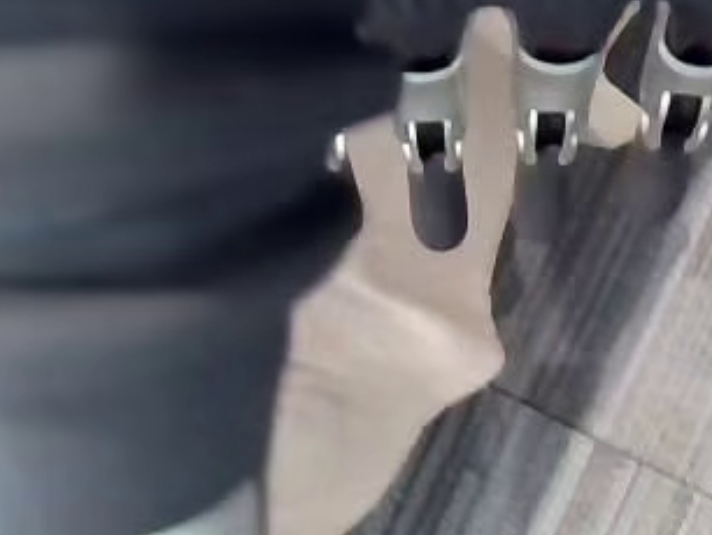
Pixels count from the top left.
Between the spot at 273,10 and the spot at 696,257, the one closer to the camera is the spot at 273,10.
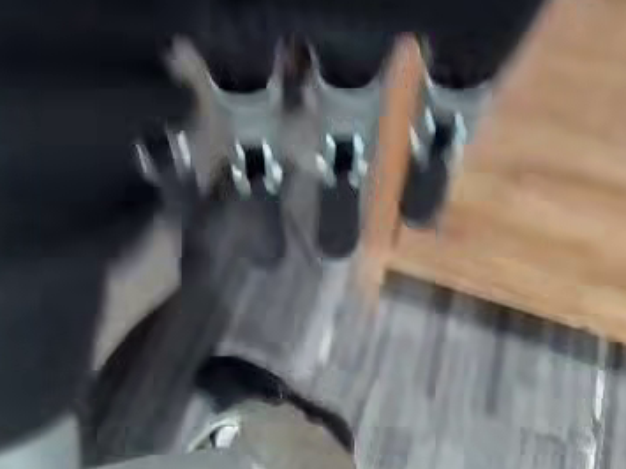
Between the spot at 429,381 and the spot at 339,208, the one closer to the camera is the spot at 339,208.
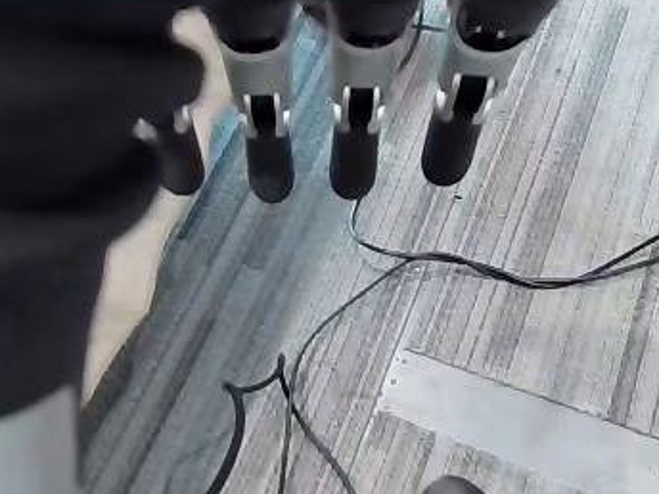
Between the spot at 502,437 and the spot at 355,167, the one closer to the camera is the spot at 355,167.
